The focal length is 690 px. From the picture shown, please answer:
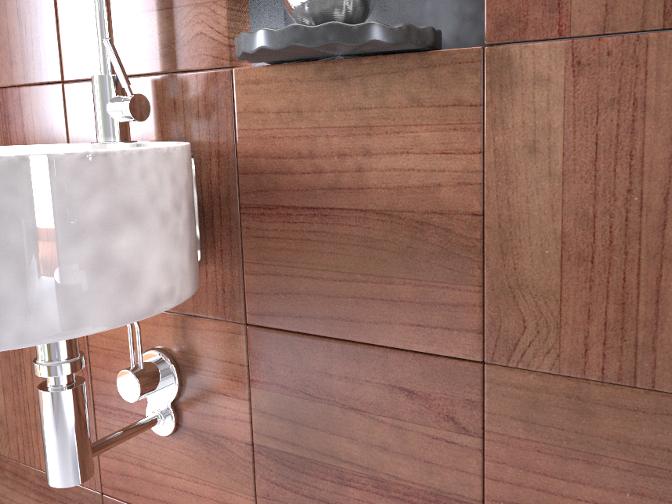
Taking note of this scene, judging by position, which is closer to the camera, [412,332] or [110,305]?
[110,305]

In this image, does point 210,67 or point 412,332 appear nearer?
point 412,332

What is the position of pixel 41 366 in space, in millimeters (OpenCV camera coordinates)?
(-343, 133, 820)

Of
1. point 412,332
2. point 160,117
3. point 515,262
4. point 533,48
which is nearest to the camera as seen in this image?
point 533,48

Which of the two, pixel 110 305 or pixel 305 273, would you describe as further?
pixel 305 273

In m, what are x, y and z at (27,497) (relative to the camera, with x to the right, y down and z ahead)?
(-0.54, 0.43, 1.23)

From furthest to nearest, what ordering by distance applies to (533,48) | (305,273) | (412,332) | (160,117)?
(160,117)
(305,273)
(412,332)
(533,48)

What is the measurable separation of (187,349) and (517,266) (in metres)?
0.48

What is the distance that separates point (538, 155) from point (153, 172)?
1.22 ft

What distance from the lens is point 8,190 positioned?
583 mm

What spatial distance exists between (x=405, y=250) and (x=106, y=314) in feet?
1.01

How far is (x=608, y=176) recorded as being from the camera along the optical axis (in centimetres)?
62

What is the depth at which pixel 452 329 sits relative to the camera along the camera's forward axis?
0.73 meters

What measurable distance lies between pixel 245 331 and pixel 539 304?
1.26 feet

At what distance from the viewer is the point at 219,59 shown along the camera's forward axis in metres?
0.83

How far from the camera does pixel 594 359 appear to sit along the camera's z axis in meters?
0.65

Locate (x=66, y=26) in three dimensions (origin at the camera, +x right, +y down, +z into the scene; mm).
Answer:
(-378, -316, 971)

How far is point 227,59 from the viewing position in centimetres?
83

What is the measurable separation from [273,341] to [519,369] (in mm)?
311

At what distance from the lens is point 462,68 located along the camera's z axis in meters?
0.67

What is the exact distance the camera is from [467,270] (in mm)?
708

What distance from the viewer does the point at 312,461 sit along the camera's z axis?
2.84ft

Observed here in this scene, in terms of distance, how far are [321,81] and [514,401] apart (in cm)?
40
